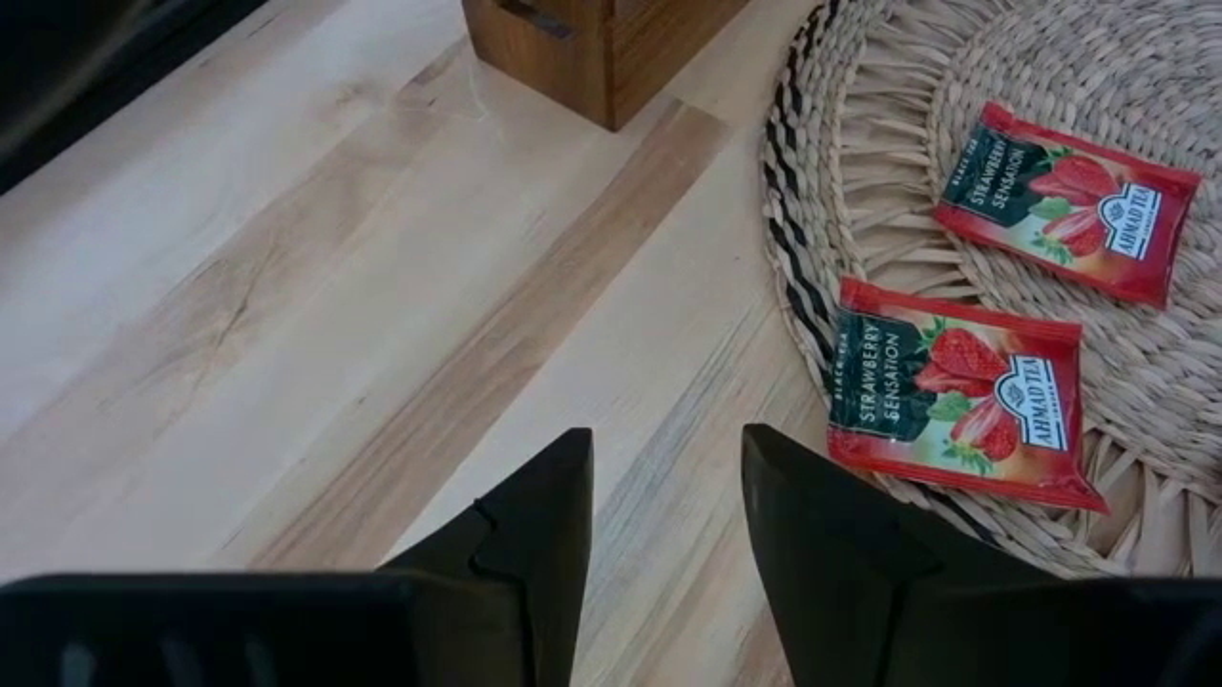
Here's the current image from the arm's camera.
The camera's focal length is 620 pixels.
Q: What's the actual width across the red strawberry sachet, in centimetres?
A: 7.0 cm.
Q: Need depth of the red strawberry sachet from the camera. In centimetres, please.
A: 18.3 cm.
